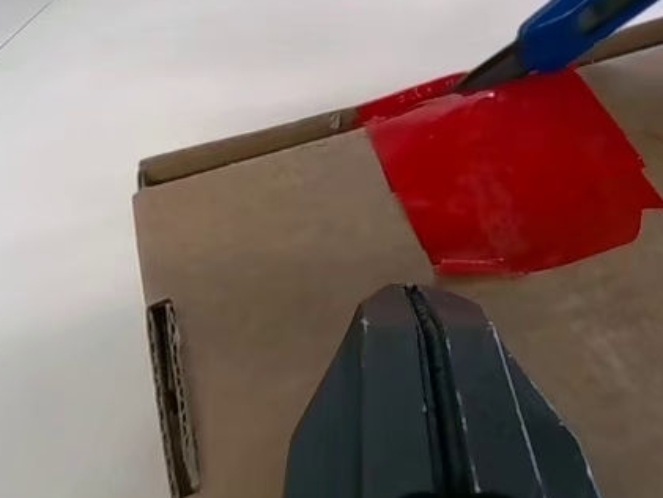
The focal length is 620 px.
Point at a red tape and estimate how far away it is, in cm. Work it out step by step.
Position in the image: (515, 178)
Opposite edges: (404, 205), (622, 130)
Size in pixels = sqrt((622 - 404)**2 + (205 - 130)**2) = 231 px
Real size ~ 5.0 cm
Distance from the camera = focal length * real size / size in pixels = 620 * 5.0 / 231 = 13.4 cm
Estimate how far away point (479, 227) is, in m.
0.12
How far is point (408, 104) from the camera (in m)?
0.15
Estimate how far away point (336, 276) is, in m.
0.12
